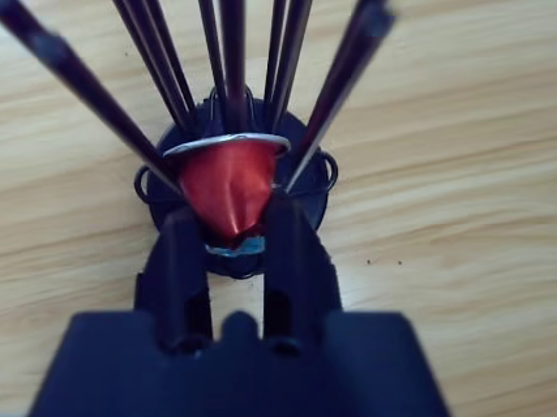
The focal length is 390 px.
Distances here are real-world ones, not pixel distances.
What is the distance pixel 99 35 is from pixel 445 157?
0.235 meters

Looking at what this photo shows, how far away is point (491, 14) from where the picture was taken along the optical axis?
276mm

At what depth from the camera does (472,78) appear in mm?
268

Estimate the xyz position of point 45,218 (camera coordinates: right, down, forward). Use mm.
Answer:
(-144, 6, 226)

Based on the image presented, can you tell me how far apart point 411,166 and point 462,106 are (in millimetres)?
52

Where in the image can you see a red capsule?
(230,184)

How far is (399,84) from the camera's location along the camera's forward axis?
0.860ft

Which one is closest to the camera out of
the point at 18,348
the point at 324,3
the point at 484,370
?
the point at 18,348

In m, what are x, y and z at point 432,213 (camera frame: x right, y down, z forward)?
(0.095, 0.003, 0.252)

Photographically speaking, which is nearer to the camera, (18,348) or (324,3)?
(18,348)

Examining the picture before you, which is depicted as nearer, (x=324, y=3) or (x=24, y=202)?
(x=24, y=202)

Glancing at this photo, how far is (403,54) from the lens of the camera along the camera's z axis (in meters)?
0.265

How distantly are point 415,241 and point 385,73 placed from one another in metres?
0.110

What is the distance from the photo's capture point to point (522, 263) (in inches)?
10.00

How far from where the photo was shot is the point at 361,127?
25.6cm

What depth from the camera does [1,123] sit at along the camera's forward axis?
0.231m

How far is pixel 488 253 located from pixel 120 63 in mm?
261

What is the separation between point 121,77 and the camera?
0.243 m
